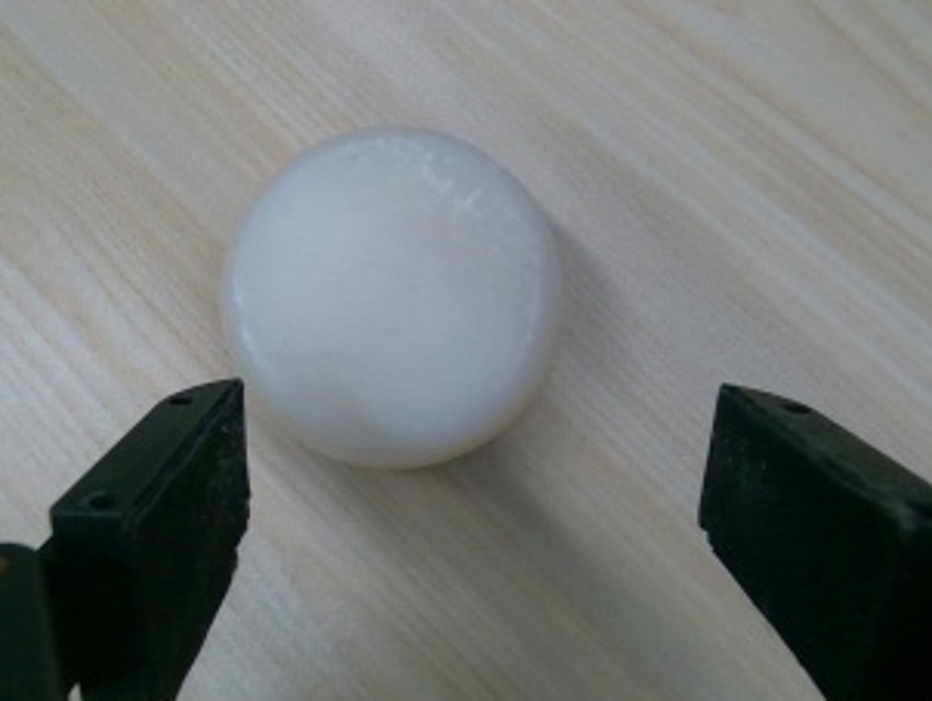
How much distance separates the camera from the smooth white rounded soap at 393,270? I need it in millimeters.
The camera is 121 mm from the smooth white rounded soap at 393,270.
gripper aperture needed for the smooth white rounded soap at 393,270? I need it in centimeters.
6.2 cm, roughly.
